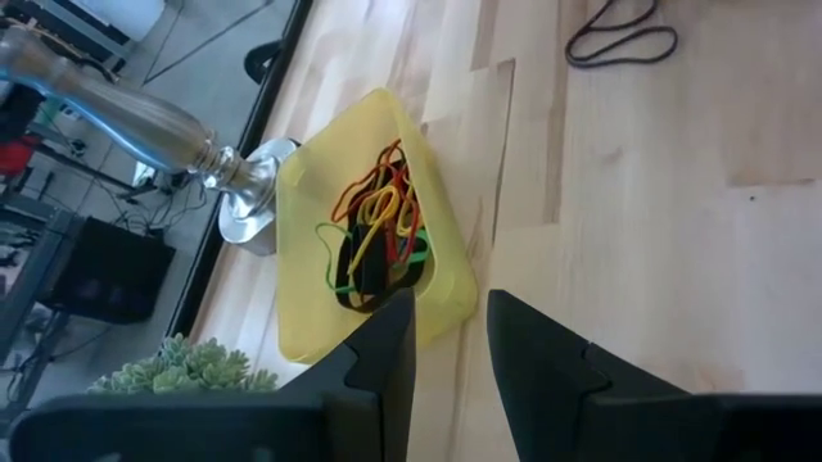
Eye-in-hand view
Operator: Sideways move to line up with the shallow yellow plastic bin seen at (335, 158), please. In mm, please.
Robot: For the shallow yellow plastic bin seen at (335, 158): 81 millimeters to the left.
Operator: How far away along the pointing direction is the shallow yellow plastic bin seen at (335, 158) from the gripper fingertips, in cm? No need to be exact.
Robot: The shallow yellow plastic bin seen at (335, 158) is 27 centimeters ahead.
